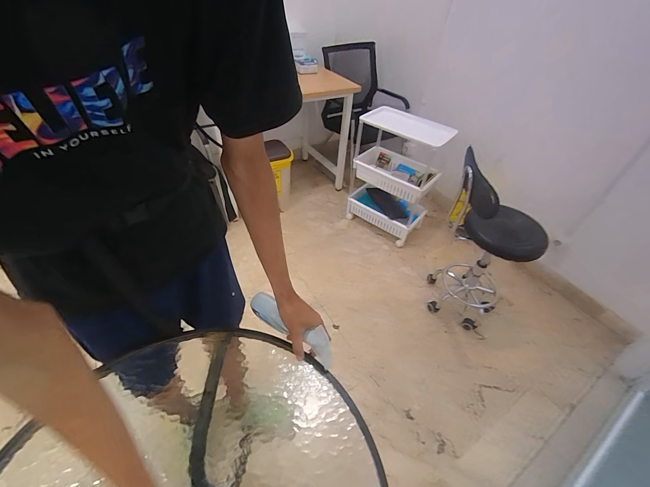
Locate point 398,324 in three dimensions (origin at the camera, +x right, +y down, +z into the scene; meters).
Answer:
(0.361, 0.399, 1.442)

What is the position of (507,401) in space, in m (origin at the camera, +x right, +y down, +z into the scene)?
(0.744, 0.646, 1.198)

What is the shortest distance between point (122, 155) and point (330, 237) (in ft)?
4.956

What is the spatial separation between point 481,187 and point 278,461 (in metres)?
0.908

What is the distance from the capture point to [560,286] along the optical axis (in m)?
1.545

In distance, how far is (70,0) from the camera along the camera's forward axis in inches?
14.29

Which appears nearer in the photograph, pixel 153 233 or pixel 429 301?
pixel 153 233

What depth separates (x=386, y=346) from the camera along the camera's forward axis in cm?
134.6

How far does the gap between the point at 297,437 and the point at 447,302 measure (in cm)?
122.7

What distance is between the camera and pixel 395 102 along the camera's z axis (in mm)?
2004

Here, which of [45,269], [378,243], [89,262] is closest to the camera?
[45,269]

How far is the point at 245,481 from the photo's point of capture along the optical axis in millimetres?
434

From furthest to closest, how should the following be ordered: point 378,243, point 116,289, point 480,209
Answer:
point 378,243, point 480,209, point 116,289

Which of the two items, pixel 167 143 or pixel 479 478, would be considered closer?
pixel 167 143

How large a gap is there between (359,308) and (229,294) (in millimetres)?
911

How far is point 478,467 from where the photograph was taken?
1.032 m

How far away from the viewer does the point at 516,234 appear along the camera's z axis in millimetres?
1166

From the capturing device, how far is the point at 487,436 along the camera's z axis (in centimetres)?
110.8

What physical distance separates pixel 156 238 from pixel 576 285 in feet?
6.047

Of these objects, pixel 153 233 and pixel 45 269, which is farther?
pixel 153 233

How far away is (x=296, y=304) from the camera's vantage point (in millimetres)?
544

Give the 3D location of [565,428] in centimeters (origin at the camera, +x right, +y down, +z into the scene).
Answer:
(90.8, 69.8, 110.6)

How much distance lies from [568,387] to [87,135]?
1706 mm
